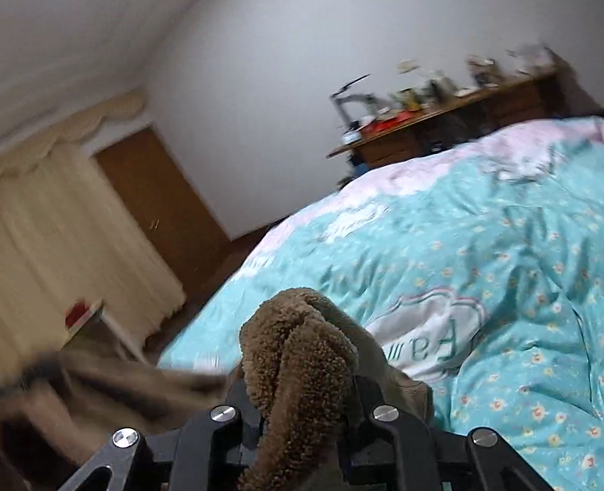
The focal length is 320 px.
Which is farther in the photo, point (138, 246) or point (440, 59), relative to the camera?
point (138, 246)

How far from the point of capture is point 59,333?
88.03 inches

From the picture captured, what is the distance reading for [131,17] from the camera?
2115 mm

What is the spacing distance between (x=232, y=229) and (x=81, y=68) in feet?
8.644

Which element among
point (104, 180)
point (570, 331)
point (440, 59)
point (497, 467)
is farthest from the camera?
point (104, 180)

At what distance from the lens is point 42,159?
7.622 feet

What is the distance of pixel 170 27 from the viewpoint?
2.653 metres

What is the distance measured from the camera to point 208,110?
10.358ft

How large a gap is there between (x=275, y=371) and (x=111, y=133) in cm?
382.0

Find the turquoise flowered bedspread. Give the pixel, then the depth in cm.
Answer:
(562,317), 29.9 cm

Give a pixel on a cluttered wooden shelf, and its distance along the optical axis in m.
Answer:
(447,106), 1.901 m

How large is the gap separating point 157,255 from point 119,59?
7.213 feet

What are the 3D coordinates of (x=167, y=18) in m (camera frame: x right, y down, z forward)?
(-1.345, -2.323, 2.490)

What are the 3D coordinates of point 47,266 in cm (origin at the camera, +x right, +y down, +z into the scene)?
(-230.1, 13.7, 227.2)

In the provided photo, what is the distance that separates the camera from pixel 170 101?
3.255 m

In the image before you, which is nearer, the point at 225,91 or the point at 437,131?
the point at 437,131

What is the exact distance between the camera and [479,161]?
2.456 feet

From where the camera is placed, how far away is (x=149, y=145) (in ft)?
11.106

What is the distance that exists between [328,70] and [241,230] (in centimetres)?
215.7
